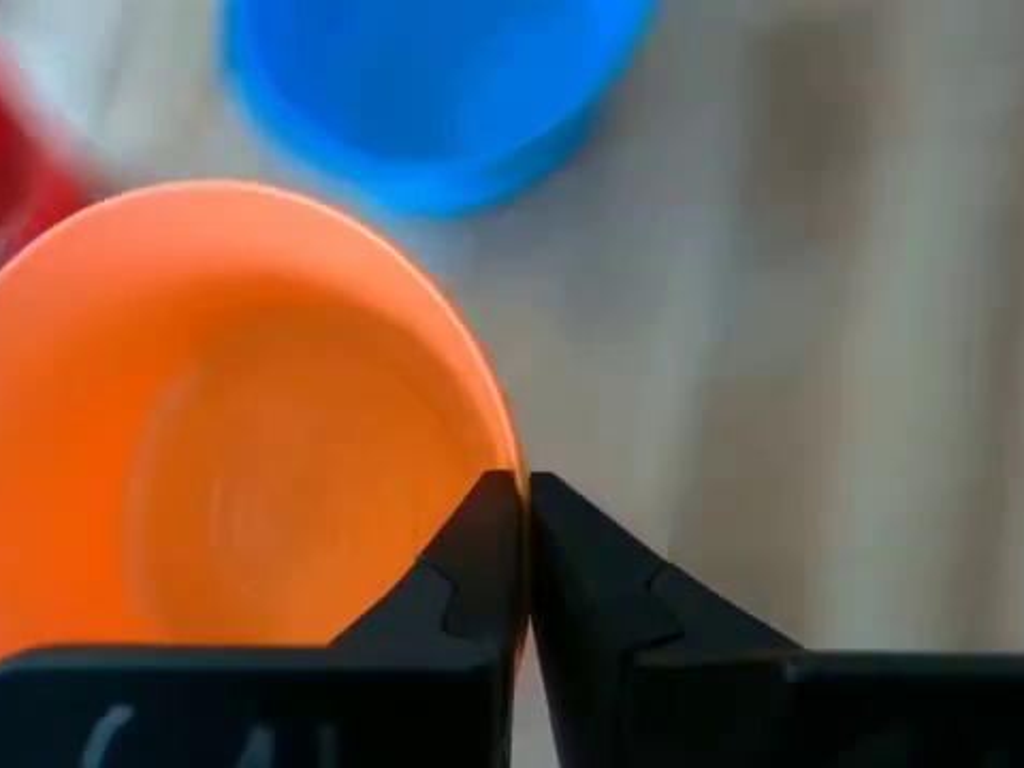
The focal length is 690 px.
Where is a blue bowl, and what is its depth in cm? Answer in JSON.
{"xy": [432, 94], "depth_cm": 21.7}
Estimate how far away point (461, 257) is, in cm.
20.7
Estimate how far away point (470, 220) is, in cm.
20.8
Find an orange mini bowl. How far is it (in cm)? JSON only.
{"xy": [210, 429], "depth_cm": 14.3}
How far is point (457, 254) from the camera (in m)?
0.207
